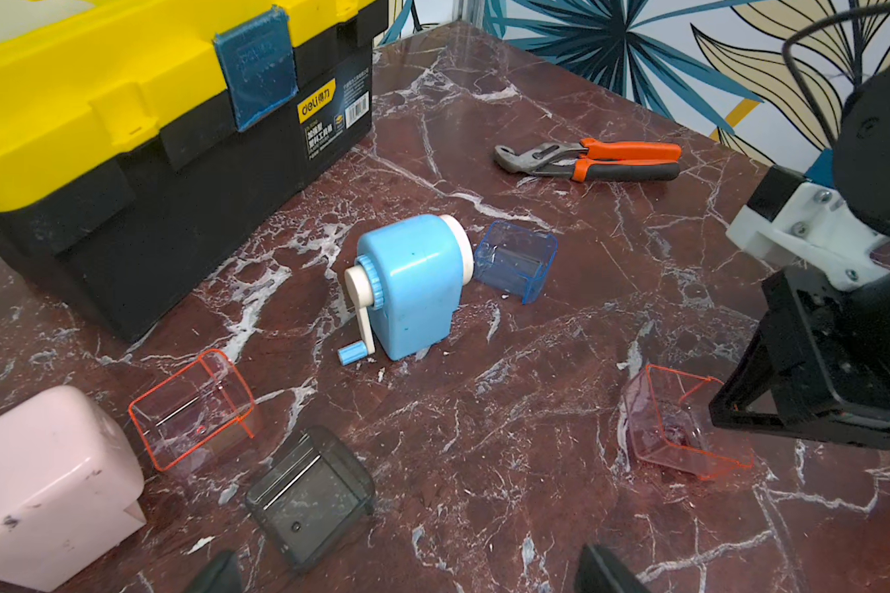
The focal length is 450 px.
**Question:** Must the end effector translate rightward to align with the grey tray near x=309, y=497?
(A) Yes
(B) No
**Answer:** (B)

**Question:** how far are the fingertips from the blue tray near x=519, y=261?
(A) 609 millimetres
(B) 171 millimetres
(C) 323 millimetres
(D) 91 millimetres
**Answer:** (C)

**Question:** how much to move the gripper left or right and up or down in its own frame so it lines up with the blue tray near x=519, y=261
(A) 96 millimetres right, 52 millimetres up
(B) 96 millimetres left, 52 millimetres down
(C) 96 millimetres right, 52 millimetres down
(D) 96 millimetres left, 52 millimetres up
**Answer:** (C)

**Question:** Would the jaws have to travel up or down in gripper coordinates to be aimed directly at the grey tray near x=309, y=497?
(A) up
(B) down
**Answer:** (B)

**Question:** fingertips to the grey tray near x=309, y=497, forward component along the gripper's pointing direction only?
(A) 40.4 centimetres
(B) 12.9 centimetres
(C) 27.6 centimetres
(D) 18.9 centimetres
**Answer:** (B)

